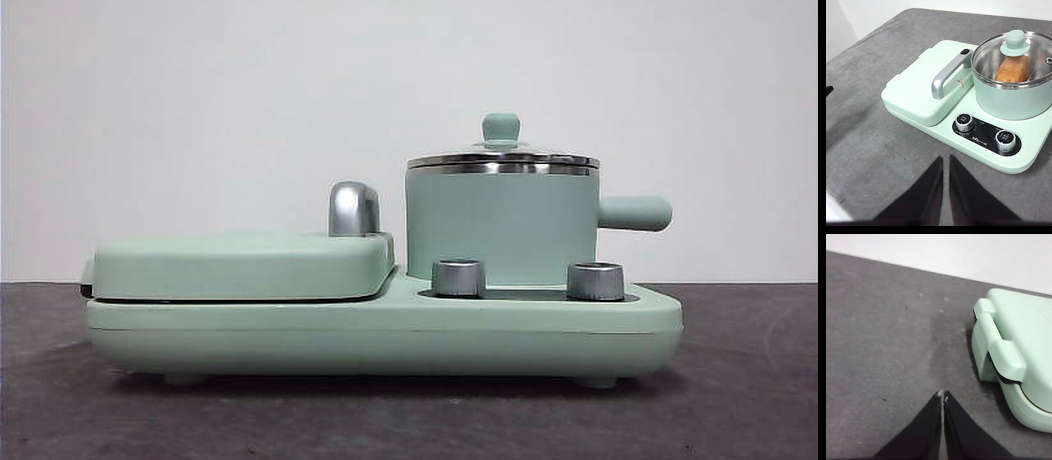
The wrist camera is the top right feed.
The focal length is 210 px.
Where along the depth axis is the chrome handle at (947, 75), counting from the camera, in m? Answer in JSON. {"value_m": 0.421}
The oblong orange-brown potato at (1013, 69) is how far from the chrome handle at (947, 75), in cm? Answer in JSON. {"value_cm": 12.5}
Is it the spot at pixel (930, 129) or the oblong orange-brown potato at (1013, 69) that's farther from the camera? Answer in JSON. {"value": "spot at pixel (930, 129)"}
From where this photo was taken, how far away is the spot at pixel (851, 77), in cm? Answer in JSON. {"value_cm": 73.1}
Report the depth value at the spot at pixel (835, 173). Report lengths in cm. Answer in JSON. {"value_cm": 47.8}
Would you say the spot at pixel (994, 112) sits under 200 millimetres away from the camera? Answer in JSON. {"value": false}
